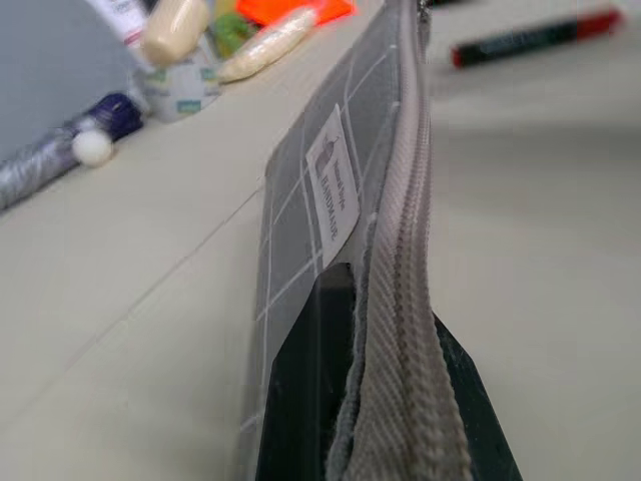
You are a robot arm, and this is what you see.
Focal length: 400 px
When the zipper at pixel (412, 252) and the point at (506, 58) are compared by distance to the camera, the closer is the zipper at pixel (412, 252).
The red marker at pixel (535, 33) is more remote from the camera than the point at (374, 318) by 24 cm.
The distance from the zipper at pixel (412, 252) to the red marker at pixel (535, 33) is 32 cm.
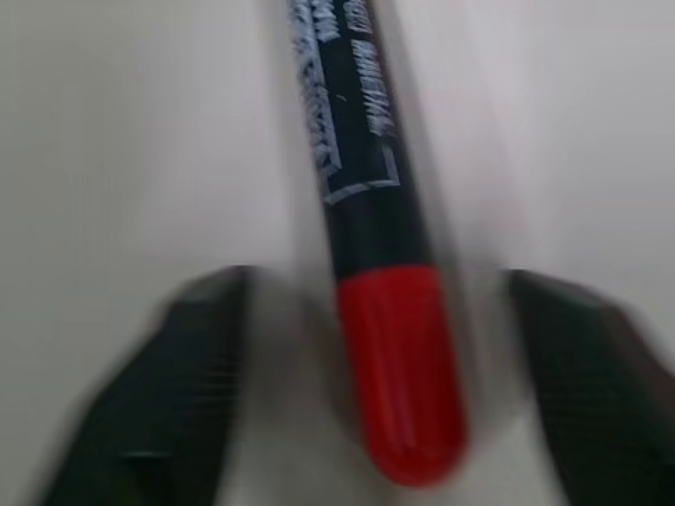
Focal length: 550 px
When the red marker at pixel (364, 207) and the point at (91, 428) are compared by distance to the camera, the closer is the point at (91, 428).
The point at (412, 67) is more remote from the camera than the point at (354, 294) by 2 cm.
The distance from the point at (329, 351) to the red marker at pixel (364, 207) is 3 cm.
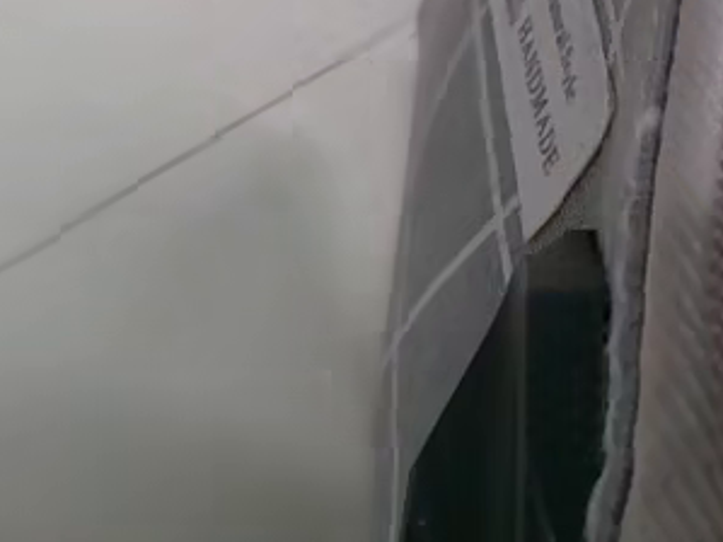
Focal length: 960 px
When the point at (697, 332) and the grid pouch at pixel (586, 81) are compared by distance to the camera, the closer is the point at (697, 332).
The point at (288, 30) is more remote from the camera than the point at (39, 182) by 5 cm.
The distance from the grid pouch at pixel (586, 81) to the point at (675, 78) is 3 cm.
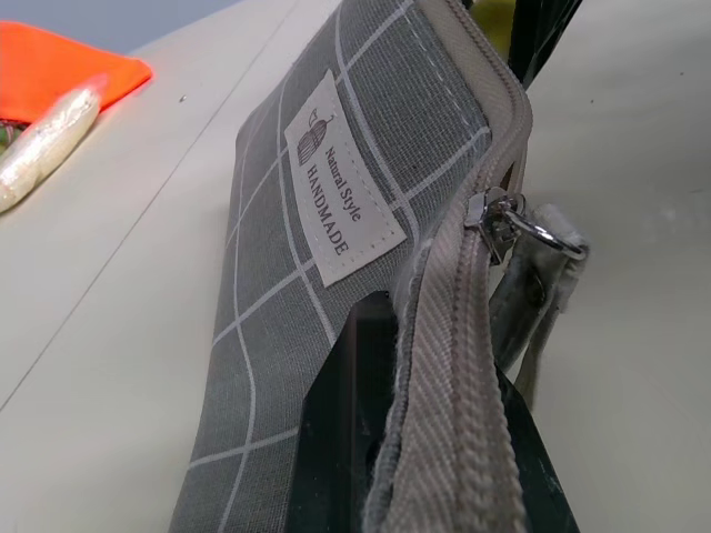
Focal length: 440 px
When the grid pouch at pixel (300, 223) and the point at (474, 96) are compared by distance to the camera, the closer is the point at (474, 96).
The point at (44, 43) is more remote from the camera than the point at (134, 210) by 24 cm.
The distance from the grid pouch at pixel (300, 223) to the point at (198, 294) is 7 cm.
